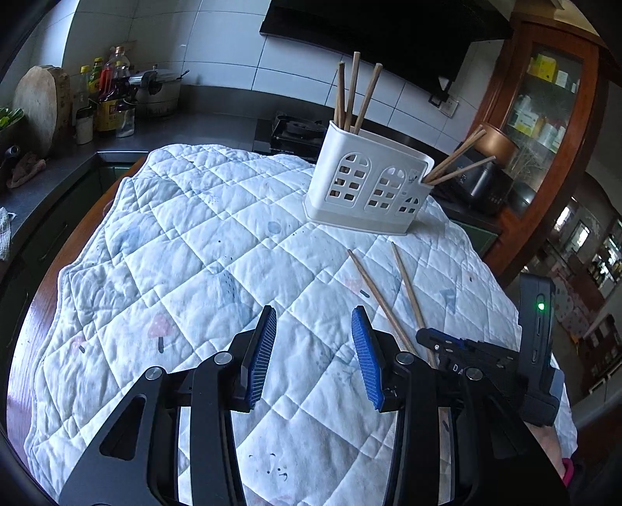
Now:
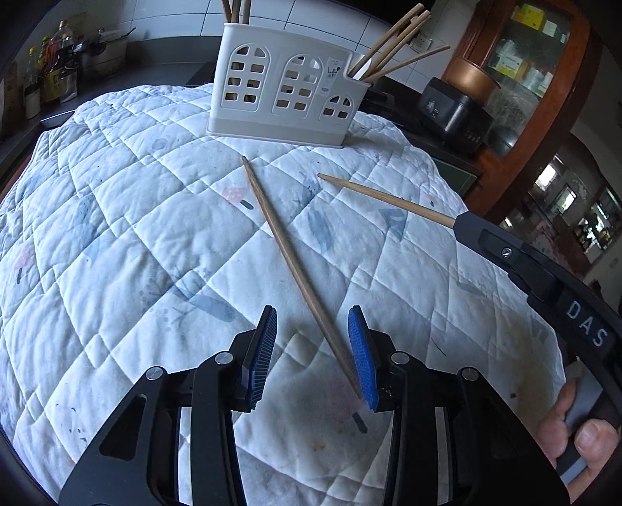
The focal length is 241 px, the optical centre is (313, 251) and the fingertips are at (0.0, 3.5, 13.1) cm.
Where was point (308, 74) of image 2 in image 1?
[395, 181]
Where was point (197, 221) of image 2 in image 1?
[339, 308]
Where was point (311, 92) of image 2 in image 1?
[394, 195]
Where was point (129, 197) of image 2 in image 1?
[274, 283]
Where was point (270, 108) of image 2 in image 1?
[363, 206]
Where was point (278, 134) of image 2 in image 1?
[364, 225]
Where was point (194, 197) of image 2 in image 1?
[328, 287]
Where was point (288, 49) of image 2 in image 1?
[385, 161]
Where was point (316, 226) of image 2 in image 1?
[408, 309]
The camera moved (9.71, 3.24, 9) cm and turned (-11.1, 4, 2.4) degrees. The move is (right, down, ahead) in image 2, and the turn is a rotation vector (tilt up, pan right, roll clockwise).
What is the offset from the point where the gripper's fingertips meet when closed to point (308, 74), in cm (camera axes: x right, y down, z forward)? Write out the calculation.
In image 1: (395, 181)
Lens distortion: too large to triangulate
Estimated depth ≈ 21.7 cm
Right of the camera ≈ -0.6 cm
Down from the camera ≈ -20.0 cm
From the fingertips = (right, down, depth) − fingertips = (-0.6, -20.0, 21.7) − (0.0, 3.5, 13.1) = (-0.6, -23.5, 8.6) cm
Between the fingers? no
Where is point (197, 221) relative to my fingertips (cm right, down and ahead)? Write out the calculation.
In image 1: (339, 308)
Lens distortion: too large to triangulate
Estimated depth ≈ 16.5 cm
Right of the camera ≈ -8.7 cm
Down from the camera ≈ -2.3 cm
From the fingertips = (right, down, depth) − fingertips = (-8.7, -2.3, 16.5) − (0.0, 3.5, 13.1) = (-8.7, -5.8, 3.4) cm
Between the fingers? no
